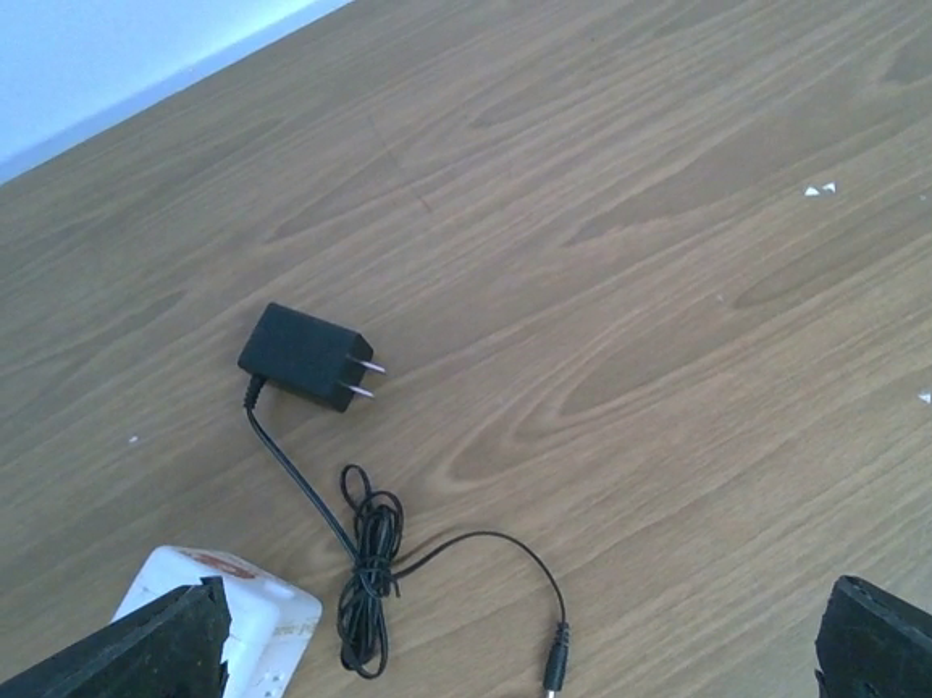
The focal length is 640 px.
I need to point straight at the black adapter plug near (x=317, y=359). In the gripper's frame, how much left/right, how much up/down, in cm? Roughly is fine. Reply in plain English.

Shift 9 centimetres to the left and 4 centimetres down.

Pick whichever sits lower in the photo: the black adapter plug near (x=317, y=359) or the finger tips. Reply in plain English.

In the photo, the finger tips appear lower than the black adapter plug near (x=317, y=359).

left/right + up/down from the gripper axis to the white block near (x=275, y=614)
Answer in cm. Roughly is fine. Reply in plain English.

The alignment correction needed for the white block near (x=275, y=614) in gripper coordinates is 9 centimetres to the left and 10 centimetres down.

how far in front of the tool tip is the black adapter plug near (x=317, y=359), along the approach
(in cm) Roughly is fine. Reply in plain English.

19 centimetres from the fingertips.

